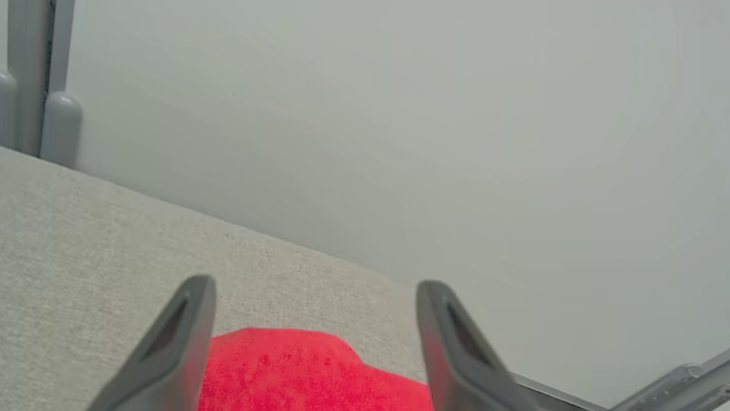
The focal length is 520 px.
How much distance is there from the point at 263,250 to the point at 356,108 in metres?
0.258

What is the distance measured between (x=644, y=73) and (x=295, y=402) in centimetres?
50.1

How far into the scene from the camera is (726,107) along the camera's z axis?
559 millimetres

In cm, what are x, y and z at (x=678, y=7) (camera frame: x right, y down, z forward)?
(28.4, -17.9, 50.5)

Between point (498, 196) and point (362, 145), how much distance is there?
0.579 ft

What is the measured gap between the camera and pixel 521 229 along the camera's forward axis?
2.177 feet

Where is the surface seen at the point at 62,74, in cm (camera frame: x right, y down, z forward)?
(-33.0, -14.4, 54.6)

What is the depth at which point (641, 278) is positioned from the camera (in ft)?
2.329

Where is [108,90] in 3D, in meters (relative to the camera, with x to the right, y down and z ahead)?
(-0.283, -0.128, 0.557)

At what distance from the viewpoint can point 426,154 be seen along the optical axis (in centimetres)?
60.3

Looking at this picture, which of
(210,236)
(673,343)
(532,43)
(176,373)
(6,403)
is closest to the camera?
(176,373)

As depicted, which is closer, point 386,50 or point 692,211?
point 386,50

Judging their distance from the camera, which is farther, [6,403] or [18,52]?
[18,52]

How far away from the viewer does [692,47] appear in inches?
20.69

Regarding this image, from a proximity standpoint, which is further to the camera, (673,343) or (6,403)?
(673,343)

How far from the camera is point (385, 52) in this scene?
0.534 meters

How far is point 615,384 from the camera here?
86.2 centimetres

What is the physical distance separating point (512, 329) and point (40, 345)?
0.689 m

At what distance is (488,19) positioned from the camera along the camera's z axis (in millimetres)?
515

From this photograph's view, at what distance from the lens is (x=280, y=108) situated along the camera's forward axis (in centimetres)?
57.0

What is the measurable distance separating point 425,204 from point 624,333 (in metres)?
0.397

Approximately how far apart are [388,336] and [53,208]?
230 mm

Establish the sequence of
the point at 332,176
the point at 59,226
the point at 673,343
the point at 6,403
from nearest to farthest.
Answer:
the point at 6,403 → the point at 59,226 → the point at 332,176 → the point at 673,343
